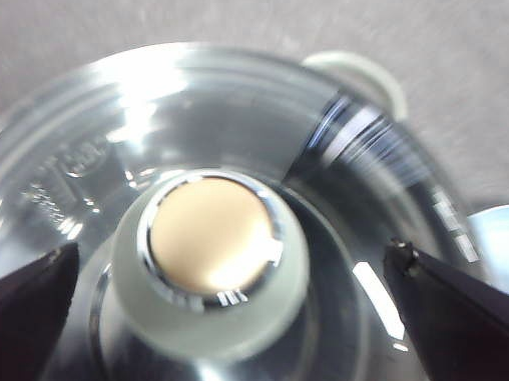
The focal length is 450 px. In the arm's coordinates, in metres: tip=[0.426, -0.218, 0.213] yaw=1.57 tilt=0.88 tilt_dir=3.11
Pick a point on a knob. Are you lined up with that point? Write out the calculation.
Knob: pixel (209, 268)
Going straight down, the gripper lands at: (232, 267)
Error right in the picture ≈ -0.007 m
Error up in the picture ≈ 0.000 m
Picture right, in the arm's axes = (cos(yaw), sin(yaw)) = (cos(1.57), sin(1.57)) = (0.001, 1.000)
Picture up, in the arm's axes = (-sin(yaw), cos(yaw)) = (-1.000, 0.001)
Move = error right × picture right + error up × picture up = -0.007 × (0.001, 1.000) + 0.000 × (-1.000, 0.001) = (0.000, -0.007) m
Goal = tip + move = (0.426, -0.218) + (0.000, -0.007) = (0.426, -0.225) m
Distance to move = √(0.000² + (-0.007)²) = 0.007 m
Lined up (within 0.02 m)? 0.007 < 0.02, so yes
